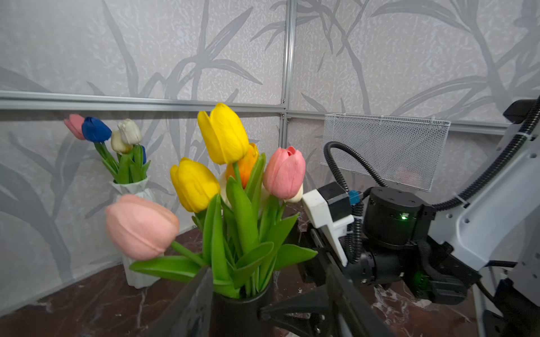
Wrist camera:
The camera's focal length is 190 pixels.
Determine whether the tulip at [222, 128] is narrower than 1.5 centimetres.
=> no
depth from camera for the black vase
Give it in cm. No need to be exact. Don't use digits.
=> twenty centimetres
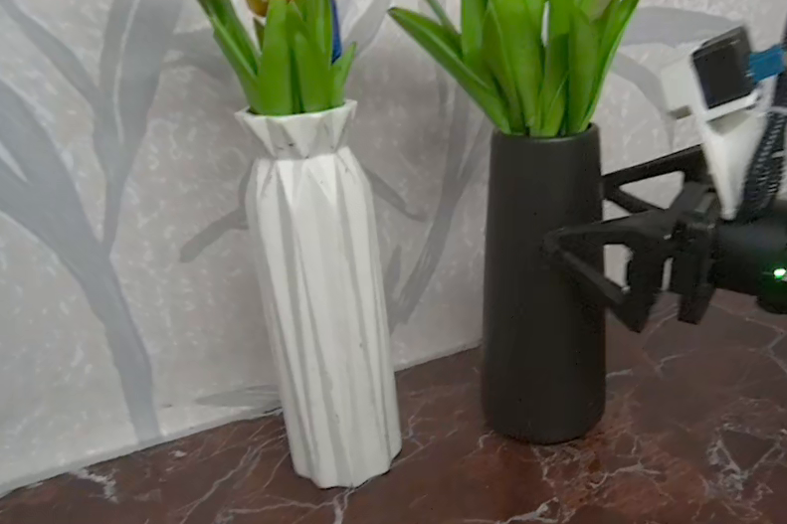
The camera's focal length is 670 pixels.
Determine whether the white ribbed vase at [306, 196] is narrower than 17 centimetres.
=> yes
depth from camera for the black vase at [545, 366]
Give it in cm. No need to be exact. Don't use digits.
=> forty-eight centimetres
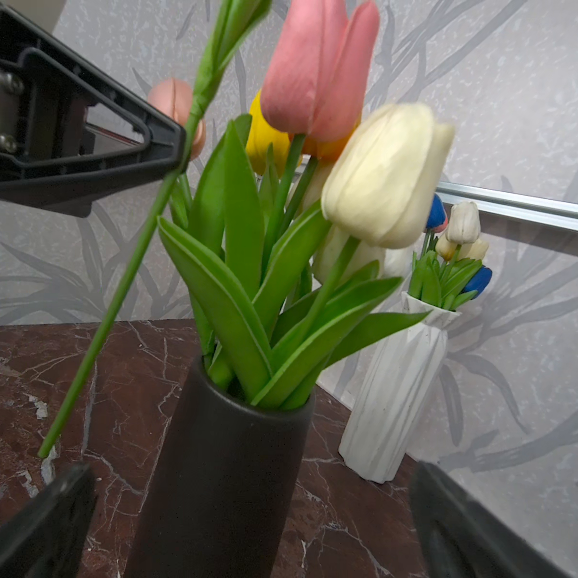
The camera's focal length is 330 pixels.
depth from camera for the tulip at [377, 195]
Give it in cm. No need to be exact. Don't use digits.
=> ten centimetres
